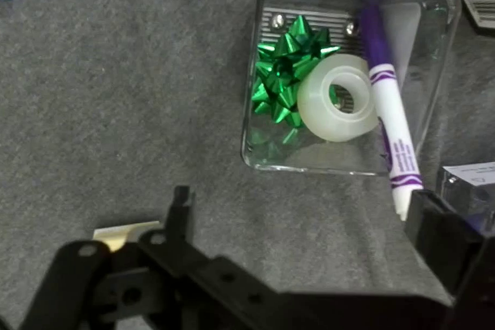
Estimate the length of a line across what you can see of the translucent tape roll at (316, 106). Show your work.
Real size ~ 5.4 cm
Edges: (326, 57), (343, 142)
Size in the image = sqrt((343 - 326)**2 + (142 - 57)**2) = 87 px
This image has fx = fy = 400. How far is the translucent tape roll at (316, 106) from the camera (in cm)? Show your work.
Depth = focal length * real size / size in the image = 400 * 5.4 / 87 = 24.8 cm
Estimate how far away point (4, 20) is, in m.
0.26
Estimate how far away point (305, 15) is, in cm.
27.0
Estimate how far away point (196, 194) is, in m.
0.31
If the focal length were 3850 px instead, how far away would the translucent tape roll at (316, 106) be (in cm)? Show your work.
Depth = focal length * real size / size in the image = 3850 * 5.4 / 87 = 239.0 cm
